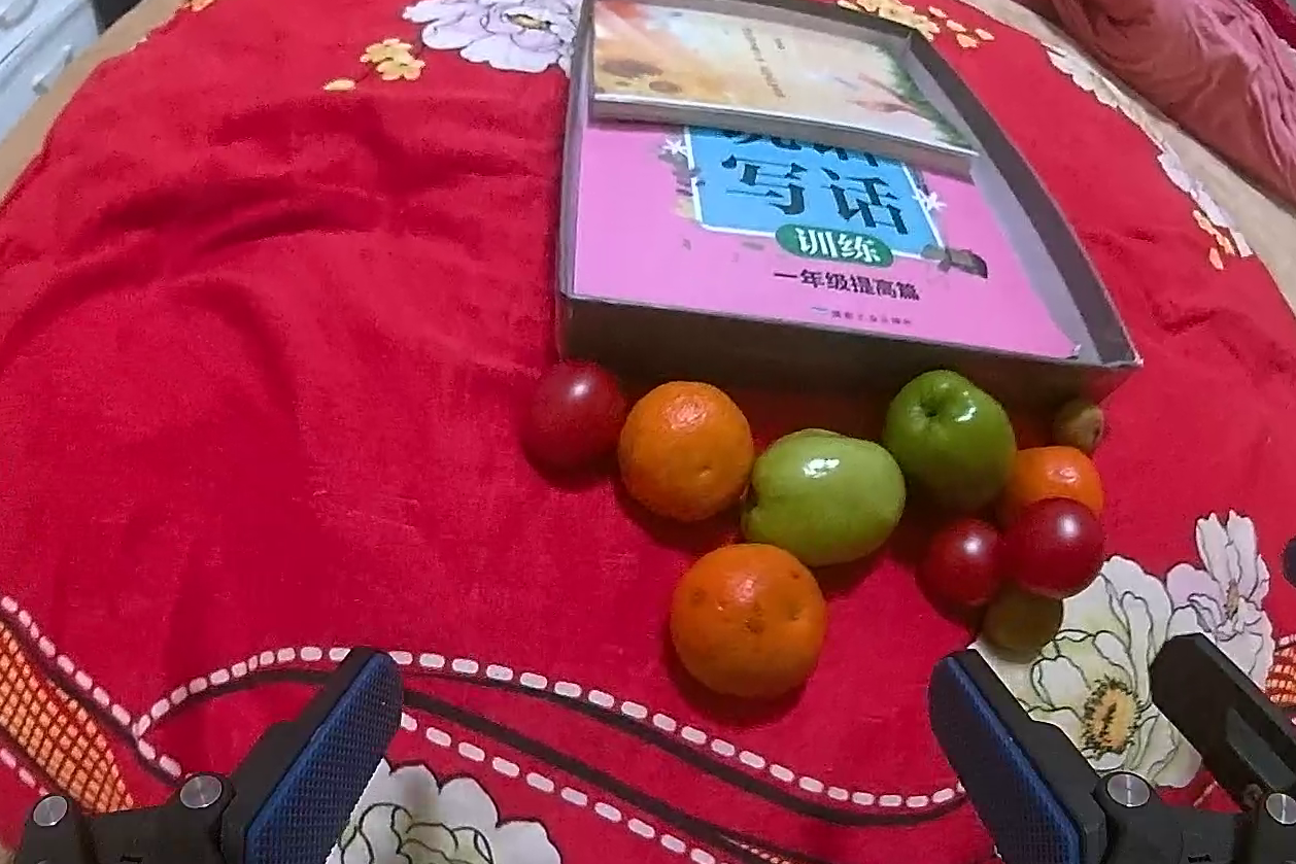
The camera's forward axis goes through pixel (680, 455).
Q1. Write the position of the green apple relative to the camera as x, y, z, in cm, using the axes x right, y down, z forward.
A1. (4.1, 0.6, 16.6)

